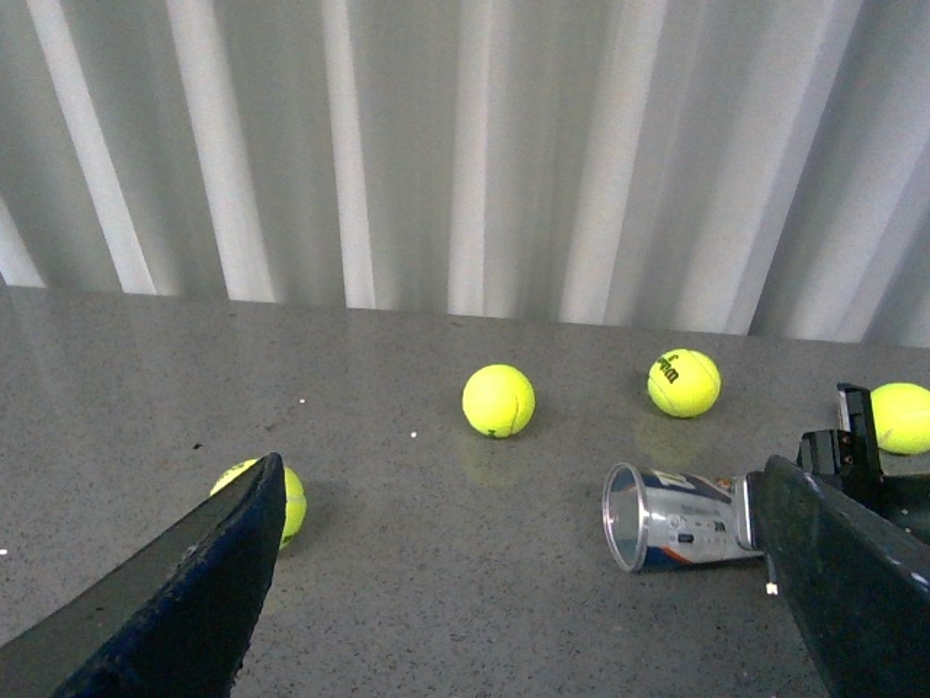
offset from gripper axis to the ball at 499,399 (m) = right by 0.02 and down by 0.22
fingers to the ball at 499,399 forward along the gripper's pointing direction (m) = 0.36
